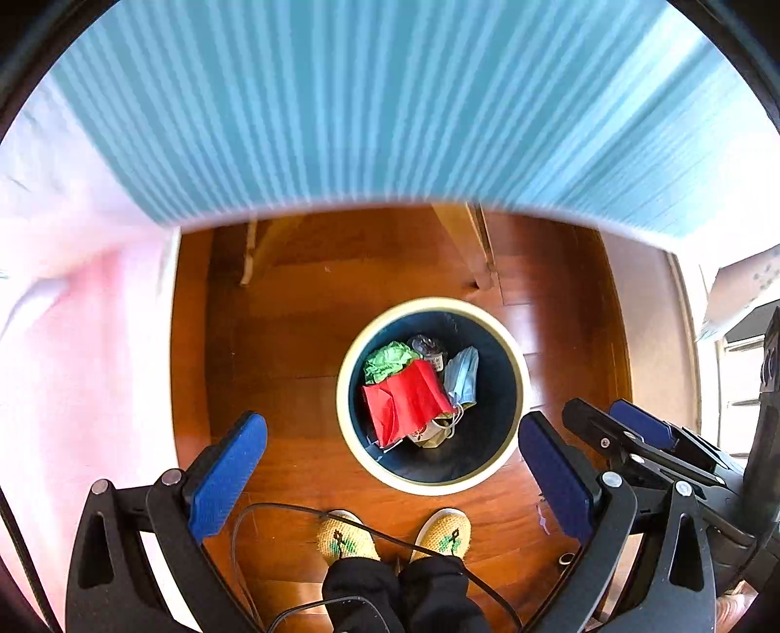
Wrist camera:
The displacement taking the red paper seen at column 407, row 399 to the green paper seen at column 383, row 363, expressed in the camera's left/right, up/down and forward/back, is 3.3cm to the left, 4.8cm up and 0.6cm forward.
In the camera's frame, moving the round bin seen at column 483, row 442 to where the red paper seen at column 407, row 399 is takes 11.0cm to the left, 6.7cm up and 0.9cm forward.
